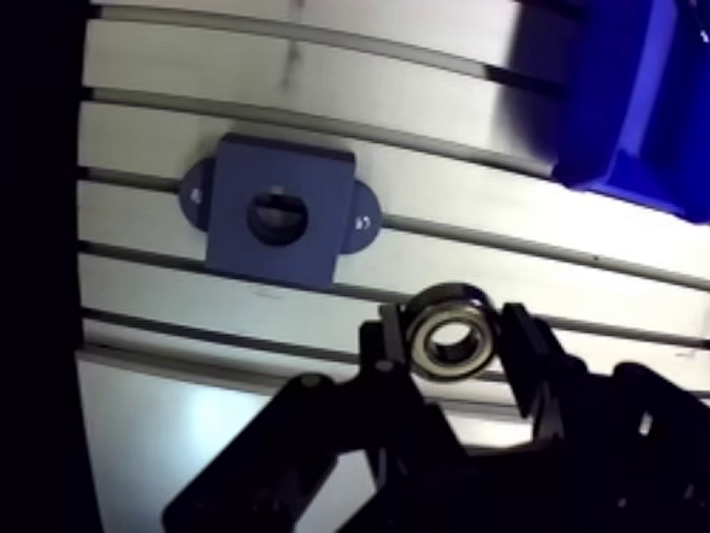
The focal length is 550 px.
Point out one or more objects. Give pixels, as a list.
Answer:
- bearing [451, 340]

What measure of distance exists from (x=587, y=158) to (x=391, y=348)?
17.5 cm

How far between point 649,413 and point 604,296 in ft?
0.842

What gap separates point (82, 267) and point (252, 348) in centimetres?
12.8

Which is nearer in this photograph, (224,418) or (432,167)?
(432,167)

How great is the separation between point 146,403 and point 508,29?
1.116ft

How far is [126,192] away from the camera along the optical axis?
12.22 inches

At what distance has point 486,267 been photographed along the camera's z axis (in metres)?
0.339

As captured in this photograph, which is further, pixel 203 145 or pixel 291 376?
pixel 291 376

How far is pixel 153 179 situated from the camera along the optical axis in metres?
0.314

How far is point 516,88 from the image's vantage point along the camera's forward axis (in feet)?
0.981

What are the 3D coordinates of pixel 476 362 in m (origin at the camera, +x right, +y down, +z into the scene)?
(0.040, 0.032, 0.176)

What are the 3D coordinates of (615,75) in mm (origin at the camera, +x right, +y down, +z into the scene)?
(129, -95, 236)

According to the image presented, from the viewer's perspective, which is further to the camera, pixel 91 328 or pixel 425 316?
pixel 91 328

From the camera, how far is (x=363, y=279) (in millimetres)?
340

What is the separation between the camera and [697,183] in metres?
0.282

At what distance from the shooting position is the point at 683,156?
293 mm

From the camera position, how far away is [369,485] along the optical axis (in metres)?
0.400
